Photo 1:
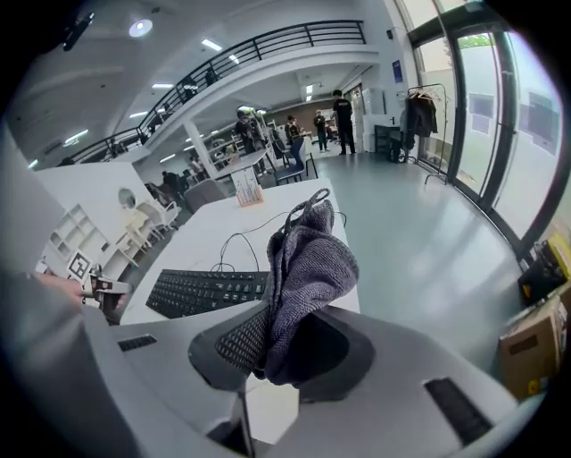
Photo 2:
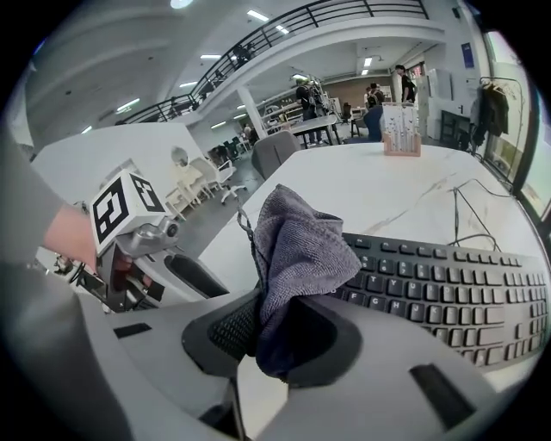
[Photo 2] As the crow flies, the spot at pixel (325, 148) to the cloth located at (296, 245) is 0.502 meters.
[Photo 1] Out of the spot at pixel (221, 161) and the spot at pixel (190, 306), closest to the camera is the spot at pixel (190, 306).
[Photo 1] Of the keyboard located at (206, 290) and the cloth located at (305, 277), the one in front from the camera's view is the cloth.
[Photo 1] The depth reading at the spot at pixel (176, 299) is 0.240 meters.
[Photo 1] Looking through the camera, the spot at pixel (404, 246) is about 1.032 meters away.
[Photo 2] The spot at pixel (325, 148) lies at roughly 0.442 meters from the camera.
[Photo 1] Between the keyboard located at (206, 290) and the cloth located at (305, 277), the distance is 0.243 meters.
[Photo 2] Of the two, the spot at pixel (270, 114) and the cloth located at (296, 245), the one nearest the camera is the cloth located at (296, 245).
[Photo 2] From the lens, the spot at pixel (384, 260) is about 0.103 meters away.
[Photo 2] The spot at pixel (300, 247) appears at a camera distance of 0.092 meters.
